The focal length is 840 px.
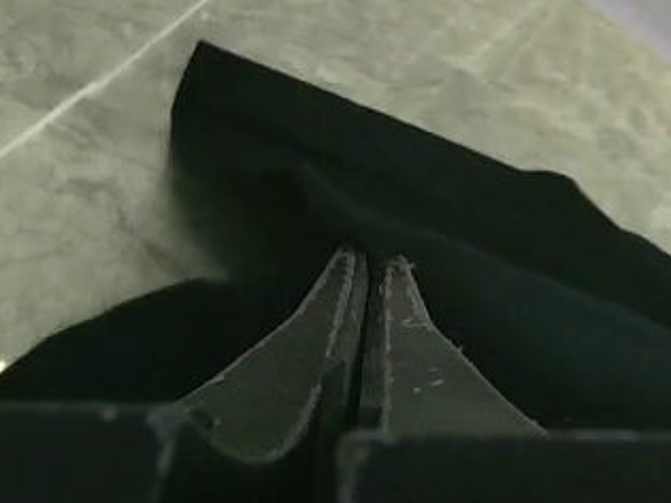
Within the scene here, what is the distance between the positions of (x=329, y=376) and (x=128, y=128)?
0.19 m

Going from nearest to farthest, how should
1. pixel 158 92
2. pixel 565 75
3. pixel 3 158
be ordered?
pixel 3 158 → pixel 158 92 → pixel 565 75

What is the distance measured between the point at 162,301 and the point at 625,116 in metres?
0.21

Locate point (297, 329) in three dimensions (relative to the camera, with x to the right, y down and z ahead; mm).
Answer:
(-5, 10, 106)

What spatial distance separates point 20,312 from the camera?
243mm

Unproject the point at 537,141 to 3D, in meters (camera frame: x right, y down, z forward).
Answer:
(0.082, -0.044, 0.329)

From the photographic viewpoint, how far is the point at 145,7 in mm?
270

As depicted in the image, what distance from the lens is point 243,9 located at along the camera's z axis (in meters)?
0.28

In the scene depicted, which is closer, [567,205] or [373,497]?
[373,497]

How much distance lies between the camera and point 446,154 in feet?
0.93

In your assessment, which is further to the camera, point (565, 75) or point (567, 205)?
point (565, 75)

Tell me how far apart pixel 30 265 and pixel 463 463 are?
0.758ft

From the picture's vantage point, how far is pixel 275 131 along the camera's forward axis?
268mm

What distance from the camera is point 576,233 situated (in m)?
0.30

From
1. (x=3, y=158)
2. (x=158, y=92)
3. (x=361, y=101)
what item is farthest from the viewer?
(x=361, y=101)

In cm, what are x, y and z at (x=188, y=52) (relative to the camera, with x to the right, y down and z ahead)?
(-4.8, -6.6, 27.4)

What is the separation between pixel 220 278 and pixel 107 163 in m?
0.05

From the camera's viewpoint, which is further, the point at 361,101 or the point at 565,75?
the point at 565,75

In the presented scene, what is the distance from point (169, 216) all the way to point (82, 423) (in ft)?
0.76

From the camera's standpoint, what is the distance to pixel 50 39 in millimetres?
256

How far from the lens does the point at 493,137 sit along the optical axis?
32.0 cm

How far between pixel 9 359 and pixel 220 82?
0.342 feet

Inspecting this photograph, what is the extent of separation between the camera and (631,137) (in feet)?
1.15
